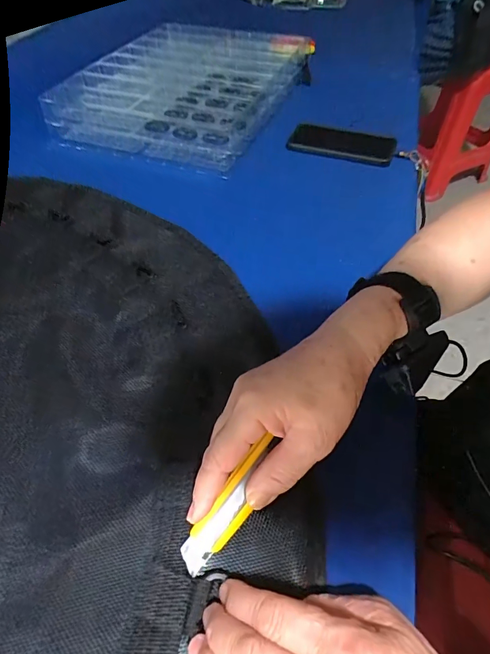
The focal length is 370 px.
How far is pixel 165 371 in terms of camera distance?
348mm

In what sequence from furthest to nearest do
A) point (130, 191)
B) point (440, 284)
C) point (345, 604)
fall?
1. point (130, 191)
2. point (440, 284)
3. point (345, 604)

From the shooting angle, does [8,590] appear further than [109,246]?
No

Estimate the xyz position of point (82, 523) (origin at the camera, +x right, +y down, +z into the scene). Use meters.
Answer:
(-0.125, 0.151, 0.282)

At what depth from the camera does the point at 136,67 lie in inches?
27.37

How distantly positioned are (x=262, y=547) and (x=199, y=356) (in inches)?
6.61

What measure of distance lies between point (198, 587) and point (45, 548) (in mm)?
122

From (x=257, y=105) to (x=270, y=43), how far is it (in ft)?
0.719

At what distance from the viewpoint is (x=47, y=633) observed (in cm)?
24.3

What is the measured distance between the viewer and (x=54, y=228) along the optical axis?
18.79 inches

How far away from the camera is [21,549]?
280 mm

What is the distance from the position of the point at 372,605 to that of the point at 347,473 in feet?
0.329

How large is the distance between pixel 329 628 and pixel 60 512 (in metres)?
0.214

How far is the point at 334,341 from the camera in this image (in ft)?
0.831

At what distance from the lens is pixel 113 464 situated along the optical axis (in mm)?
303

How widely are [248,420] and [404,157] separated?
0.531 m

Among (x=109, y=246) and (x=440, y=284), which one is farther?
(x=109, y=246)

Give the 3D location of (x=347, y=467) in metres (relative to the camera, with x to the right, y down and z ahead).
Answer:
(0.086, 0.118, 0.309)

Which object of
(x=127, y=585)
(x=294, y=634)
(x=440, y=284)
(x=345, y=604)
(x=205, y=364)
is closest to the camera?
(x=294, y=634)

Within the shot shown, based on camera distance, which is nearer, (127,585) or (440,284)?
(127,585)

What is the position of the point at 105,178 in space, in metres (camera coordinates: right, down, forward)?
(-0.247, -0.263, 0.651)

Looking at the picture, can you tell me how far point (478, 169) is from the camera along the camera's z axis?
6.359 feet

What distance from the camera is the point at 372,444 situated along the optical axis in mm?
315
